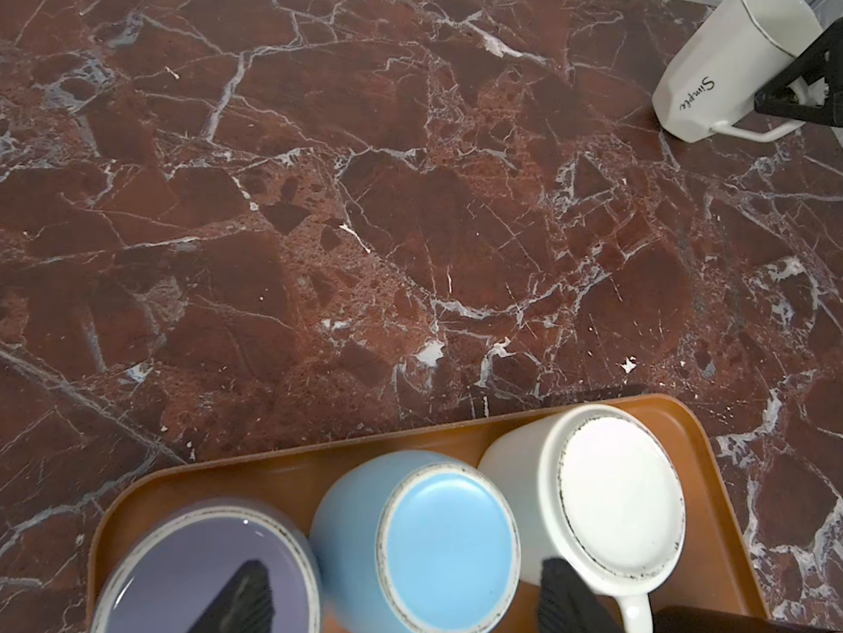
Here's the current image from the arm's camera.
Prompt: From the camera's view, which way should the gripper move to reach the purple mug at <168, 579>: left or right?
Response: left

Prompt: To crop the purple mug at <168, 579> out of this picture while leaving the blue mug at <415, 542> in, which edge, left or right, should the crop come from?
Response: left

